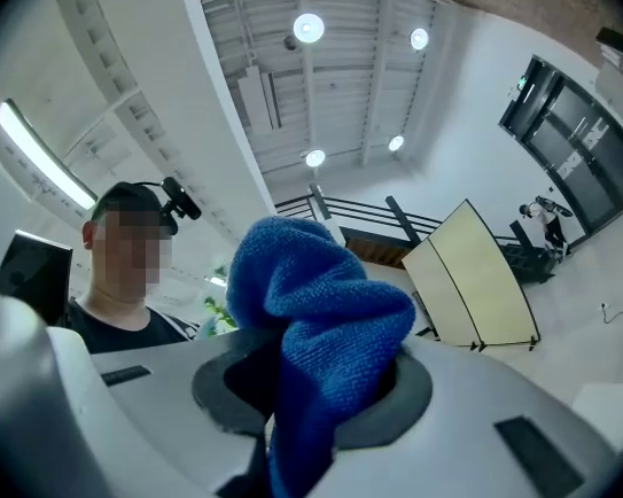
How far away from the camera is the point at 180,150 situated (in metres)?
0.94

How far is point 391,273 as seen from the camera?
442.5 centimetres

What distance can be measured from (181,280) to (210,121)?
11.549 feet

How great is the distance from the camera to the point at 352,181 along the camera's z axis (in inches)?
223.33

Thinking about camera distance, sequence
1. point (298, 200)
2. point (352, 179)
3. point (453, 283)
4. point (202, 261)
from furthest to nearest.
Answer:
point (352, 179), point (298, 200), point (202, 261), point (453, 283)

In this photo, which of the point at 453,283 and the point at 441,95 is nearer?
the point at 453,283

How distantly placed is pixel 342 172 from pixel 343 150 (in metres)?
0.79

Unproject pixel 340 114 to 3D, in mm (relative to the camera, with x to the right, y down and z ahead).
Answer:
(834, -3956, 4195)

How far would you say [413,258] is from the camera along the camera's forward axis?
286.5 centimetres

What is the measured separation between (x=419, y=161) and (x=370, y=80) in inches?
132.48

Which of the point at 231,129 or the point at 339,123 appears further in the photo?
the point at 339,123

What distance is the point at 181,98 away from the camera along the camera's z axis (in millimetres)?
658

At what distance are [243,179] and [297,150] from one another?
4.44 m

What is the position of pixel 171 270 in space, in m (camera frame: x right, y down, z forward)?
(-2.822, 0.469, 2.956)

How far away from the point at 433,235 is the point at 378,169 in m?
4.60

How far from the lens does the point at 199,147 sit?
3.237 feet

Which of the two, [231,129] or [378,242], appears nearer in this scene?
[231,129]

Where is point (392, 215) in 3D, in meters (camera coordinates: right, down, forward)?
(2.093, -0.852, 4.120)

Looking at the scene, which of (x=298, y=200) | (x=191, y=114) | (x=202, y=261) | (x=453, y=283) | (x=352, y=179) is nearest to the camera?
(x=191, y=114)

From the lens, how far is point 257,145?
4433mm

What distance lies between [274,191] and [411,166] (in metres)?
5.35

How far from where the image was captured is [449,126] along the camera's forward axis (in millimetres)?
3511

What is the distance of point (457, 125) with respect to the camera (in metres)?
3.26
